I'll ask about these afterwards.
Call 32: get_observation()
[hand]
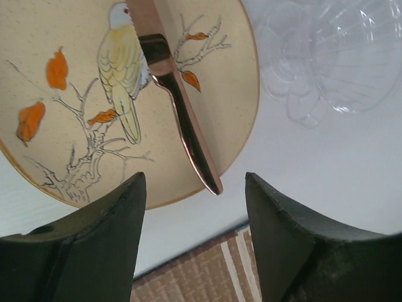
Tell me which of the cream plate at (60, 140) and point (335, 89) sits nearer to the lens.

Between point (335, 89) and the cream plate at (60, 140), the nearer to the camera turns out to be the cream plate at (60, 140).

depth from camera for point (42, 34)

The estimated depth of point (42, 34) from the camera is 0.176 metres.

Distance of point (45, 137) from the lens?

The camera sees point (45, 137) at a depth of 0.187 metres.

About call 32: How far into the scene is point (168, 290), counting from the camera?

Point (168, 290) lies at roughly 0.267 metres from the camera.

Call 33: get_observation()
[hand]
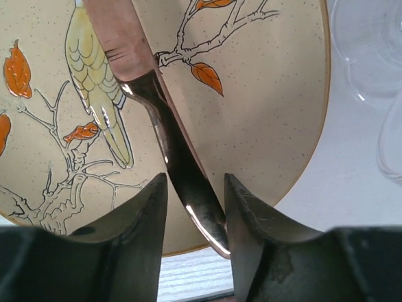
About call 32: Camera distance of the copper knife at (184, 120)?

Along the camera's viewing axis, the copper knife at (184, 120) is 0.203 metres out.

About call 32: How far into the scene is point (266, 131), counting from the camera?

Point (266, 131) has a depth from the camera of 0.274 metres.

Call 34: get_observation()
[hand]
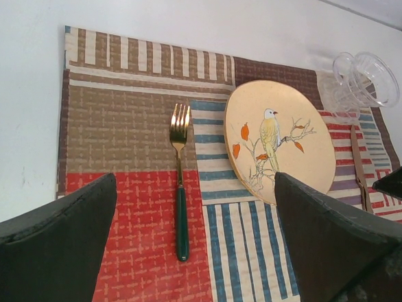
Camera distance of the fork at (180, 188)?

The fork at (180, 188) is at a depth of 0.326 metres.

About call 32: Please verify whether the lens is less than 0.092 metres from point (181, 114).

nope

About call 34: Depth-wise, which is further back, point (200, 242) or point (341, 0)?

Seen from the camera, of point (200, 242) and point (341, 0) the further one is point (341, 0).

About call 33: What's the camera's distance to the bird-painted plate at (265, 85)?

The bird-painted plate at (265, 85) appears at a camera distance of 0.133 metres.

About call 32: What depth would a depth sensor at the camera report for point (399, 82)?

Point (399, 82) appears at a camera distance of 0.340 metres.

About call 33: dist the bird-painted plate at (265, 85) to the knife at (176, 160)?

Going straight from the bird-painted plate at (265, 85) to the knife at (176, 160) covers 0.058 metres.

